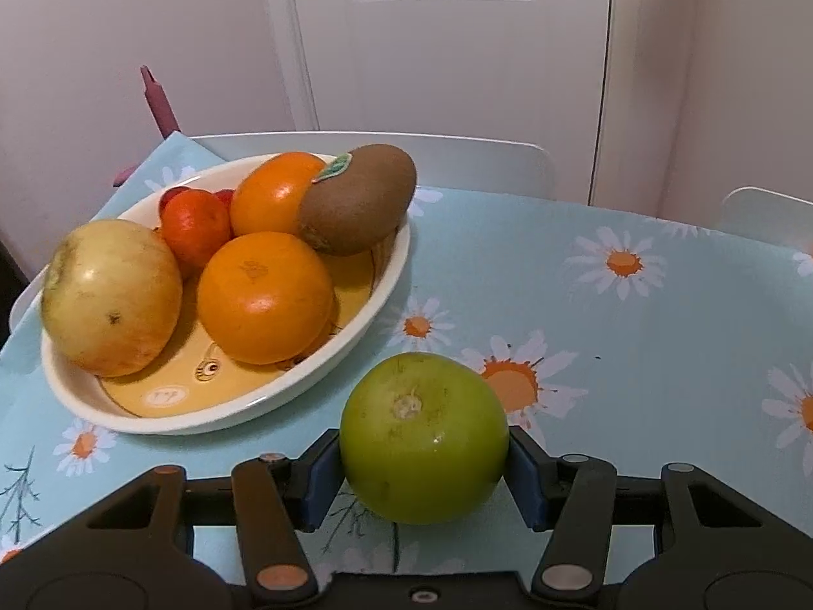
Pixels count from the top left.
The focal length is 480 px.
Prompt: Tapping the small tangerine at (194, 225) on its right side as the camera sees it: will that move the small tangerine at (194, 225) away from the kiwi? Format: JSON
Response: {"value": "yes"}

Prompt: If the image is turned a quarter turn counterclockwise, does the pale yellow fruit at (112, 296) end up higher or lower than the green apple? Format: JSON
Response: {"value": "lower"}

Prompt: Suppose you list the objects from nearest to farthest relative to the camera. Is the small tangerine at (194, 225) listed later than the green apple? Format: JSON
Response: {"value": "yes"}

Prompt: First claim: the kiwi is nearer the camera than the green apple. Second claim: the green apple is nearer the camera than the kiwi. Which is false, the second claim or the first claim? Format: JSON
Response: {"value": "the first claim"}

Prompt: Would a rightward swipe starting at the small tangerine at (194, 225), as seen by the camera, head toward the green apple? Format: JSON
Response: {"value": "yes"}

Prompt: Is pulling the pale yellow fruit at (112, 296) to the right in the photo a way to move it away from the kiwi? Format: JSON
Response: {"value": "no"}

